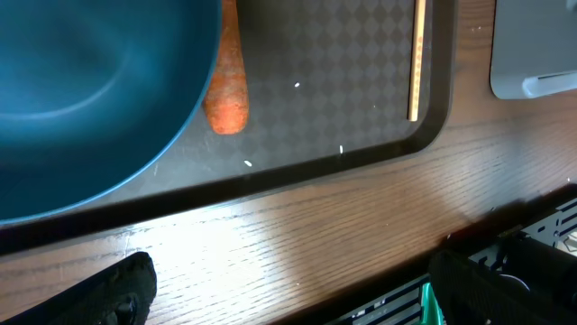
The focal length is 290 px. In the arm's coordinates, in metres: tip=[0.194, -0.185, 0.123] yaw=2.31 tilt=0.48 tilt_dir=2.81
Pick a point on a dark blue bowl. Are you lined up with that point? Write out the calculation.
Dark blue bowl: at (106, 60)
Going straight down, the gripper lands at: (213, 171)
Gap right in the image ~ -0.059 m
Gap up in the image ~ 0.074 m
Image right, in the arm's axes = (cos(yaw), sin(yaw)) = (cos(2.31), sin(2.31)) = (-0.674, 0.739)
Image up, in the arm's axes = (-sin(yaw), cos(yaw)) = (-0.739, -0.674)
Move = gap right * image right + gap up * image up = -0.059 * (-0.674, 0.739) + 0.074 * (-0.739, -0.674) = (-0.015, -0.093) m
Goal = tip + move = (0.194, -0.185) + (-0.015, -0.093) = (0.179, -0.278) m
Length of the move = sqrt((-0.015)**2 + (-0.093)**2) = 0.094 m
Lined up (within 0.02 m)? 0.094 >= 0.02, so no
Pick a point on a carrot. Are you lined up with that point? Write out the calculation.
Carrot: at (227, 95)
Going straight down, the gripper lands at: (213, 171)
Gap right in the image ~ 0.005 m
Gap up in the image ~ 0.053 m
Image right, in the arm's axes = (cos(yaw), sin(yaw)) = (cos(2.31), sin(2.31)) = (-0.674, 0.739)
Image up, in the arm's axes = (-sin(yaw), cos(yaw)) = (-0.739, -0.674)
Move = gap right * image right + gap up * image up = 0.005 * (-0.674, 0.739) + 0.053 * (-0.739, -0.674) = (-0.043, -0.032) m
Goal = tip + move = (0.194, -0.185) + (-0.043, -0.032) = (0.151, -0.217) m
Length of the move = sqrt((-0.043)**2 + (-0.032)**2) = 0.054 m
Lined up (within 0.02 m)? 0.054 >= 0.02, so no
